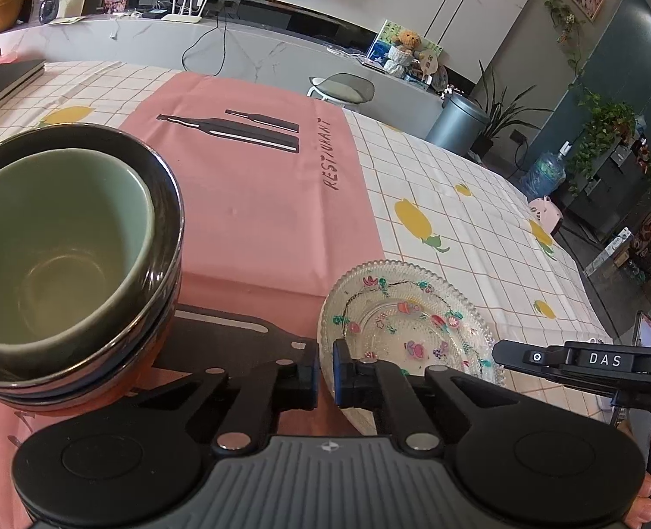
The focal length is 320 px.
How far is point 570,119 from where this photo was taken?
5.810 feet

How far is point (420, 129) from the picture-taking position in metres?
1.671

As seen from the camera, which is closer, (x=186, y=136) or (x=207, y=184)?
(x=207, y=184)

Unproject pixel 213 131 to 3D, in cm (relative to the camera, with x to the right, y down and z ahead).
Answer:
(-12.4, -14.8, 32.1)

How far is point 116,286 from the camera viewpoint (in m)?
0.120

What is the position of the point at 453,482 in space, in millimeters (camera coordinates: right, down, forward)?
(23, 39, 45)

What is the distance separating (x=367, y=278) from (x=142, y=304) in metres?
0.160

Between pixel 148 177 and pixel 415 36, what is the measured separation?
6.030 ft

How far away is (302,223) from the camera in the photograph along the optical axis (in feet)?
0.899

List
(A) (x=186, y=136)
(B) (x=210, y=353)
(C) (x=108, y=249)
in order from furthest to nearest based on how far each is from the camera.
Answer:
(A) (x=186, y=136) → (B) (x=210, y=353) → (C) (x=108, y=249)

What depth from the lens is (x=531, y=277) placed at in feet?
1.276

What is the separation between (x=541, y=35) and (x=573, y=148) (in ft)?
3.365

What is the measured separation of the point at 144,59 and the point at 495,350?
5.799 ft

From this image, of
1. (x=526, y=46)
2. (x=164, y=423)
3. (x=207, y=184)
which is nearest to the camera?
(x=164, y=423)

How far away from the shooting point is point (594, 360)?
0.130m

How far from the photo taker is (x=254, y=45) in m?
1.240

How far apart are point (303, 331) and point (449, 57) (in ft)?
6.561

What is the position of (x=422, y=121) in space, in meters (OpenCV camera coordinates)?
(0.543, -0.807, 1.637)

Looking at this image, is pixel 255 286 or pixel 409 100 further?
pixel 409 100

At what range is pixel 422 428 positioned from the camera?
0.063 metres

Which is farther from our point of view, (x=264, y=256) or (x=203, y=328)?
(x=264, y=256)

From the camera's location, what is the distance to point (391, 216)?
33.7 cm

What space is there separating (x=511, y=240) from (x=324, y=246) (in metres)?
0.331
